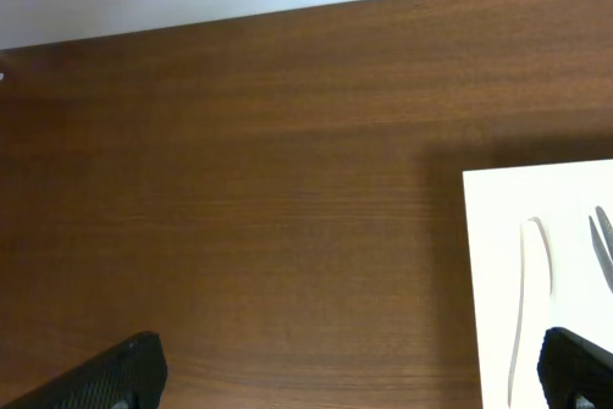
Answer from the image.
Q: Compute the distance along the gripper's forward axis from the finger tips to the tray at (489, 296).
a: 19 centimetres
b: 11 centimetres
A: a: 19 centimetres
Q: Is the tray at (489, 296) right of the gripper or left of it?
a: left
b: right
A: b: right
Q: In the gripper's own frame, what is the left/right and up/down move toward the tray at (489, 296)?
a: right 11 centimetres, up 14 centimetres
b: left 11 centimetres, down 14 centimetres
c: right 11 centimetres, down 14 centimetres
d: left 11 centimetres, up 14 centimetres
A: c: right 11 centimetres, down 14 centimetres
